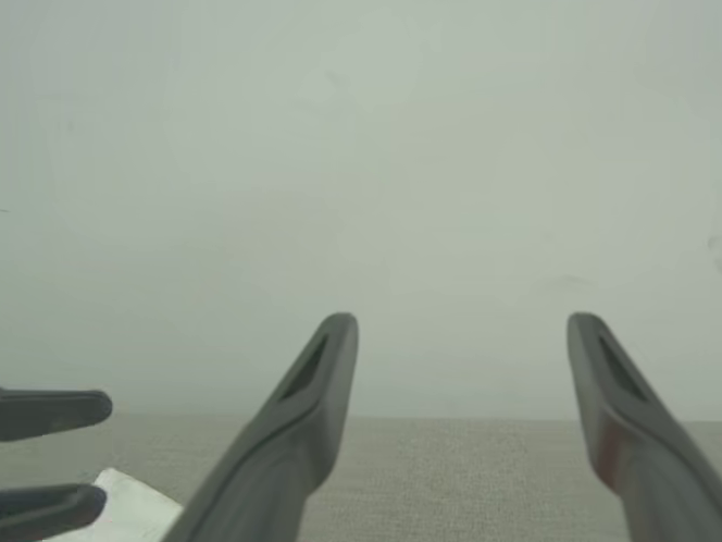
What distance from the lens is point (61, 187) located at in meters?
0.666

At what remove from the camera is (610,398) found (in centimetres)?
7.7

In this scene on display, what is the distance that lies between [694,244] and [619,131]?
151mm

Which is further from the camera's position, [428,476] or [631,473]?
[428,476]

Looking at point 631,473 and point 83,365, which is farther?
point 83,365

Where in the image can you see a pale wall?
(460, 132)

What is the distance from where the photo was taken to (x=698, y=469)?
0.208 feet

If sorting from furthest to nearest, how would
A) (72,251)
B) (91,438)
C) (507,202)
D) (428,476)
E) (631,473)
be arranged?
(72,251), (507,202), (91,438), (428,476), (631,473)

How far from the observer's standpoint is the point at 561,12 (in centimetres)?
50.5

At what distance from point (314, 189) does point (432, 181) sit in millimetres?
129

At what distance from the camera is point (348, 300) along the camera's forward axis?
0.627m

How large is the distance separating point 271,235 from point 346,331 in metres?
0.534

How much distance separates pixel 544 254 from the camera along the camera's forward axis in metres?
0.568

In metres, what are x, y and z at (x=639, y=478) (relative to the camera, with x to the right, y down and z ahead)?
(0.038, 0.029, 0.067)

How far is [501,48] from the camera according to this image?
0.525 meters

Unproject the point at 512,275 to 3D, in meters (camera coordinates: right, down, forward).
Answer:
(0.170, 0.004, 0.582)

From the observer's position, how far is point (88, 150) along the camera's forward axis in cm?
64.7

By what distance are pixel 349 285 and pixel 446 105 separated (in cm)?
22.6
